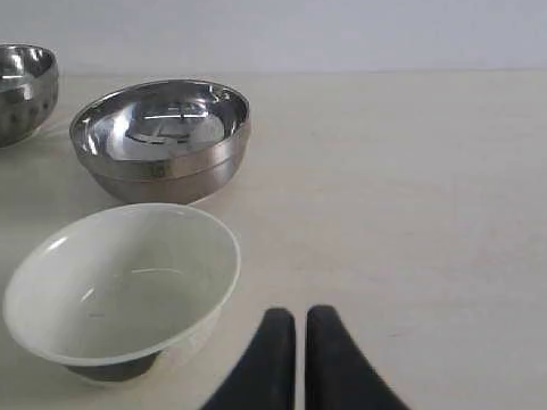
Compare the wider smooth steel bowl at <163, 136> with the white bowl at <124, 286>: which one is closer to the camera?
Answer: the white bowl
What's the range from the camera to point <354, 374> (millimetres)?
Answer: 87 millimetres
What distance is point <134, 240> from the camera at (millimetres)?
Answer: 378 millimetres
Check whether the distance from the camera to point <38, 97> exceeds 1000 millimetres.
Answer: nope
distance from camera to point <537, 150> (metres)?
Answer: 0.501 metres
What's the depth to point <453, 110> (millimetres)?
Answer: 574 millimetres
